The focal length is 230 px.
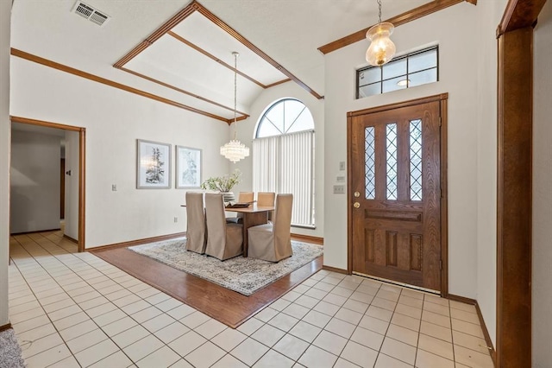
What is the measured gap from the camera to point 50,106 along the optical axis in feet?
12.3

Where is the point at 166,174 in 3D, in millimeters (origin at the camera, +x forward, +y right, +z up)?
(5289, -2476, 204)

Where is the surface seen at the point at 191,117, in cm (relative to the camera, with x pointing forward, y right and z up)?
(583, -209, 164)

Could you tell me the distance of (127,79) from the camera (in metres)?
4.45

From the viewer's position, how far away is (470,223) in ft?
7.69

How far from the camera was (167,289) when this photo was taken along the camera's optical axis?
264 centimetres

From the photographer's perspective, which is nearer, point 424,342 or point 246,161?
point 424,342

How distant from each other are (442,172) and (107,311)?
360 centimetres

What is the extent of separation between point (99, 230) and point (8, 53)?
10.3 ft

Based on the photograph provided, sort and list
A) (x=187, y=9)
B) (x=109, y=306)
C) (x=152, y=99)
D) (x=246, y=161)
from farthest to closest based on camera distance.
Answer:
(x=246, y=161) > (x=152, y=99) > (x=187, y=9) > (x=109, y=306)

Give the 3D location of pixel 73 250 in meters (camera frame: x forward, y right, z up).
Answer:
(4.12, -3.55, -1.17)

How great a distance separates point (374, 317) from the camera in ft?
6.90

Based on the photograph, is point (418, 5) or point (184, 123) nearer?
point (418, 5)

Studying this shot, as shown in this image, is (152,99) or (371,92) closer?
(371,92)

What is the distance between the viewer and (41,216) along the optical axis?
5898 millimetres

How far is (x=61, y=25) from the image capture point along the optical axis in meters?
3.08

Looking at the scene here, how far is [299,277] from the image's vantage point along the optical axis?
3.01m

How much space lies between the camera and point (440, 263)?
2486 mm

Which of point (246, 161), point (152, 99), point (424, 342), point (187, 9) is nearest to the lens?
point (424, 342)

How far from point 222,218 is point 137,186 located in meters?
2.35

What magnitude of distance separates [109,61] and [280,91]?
335 centimetres

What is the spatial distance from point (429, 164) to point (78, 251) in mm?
5477

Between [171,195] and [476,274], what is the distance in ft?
17.7
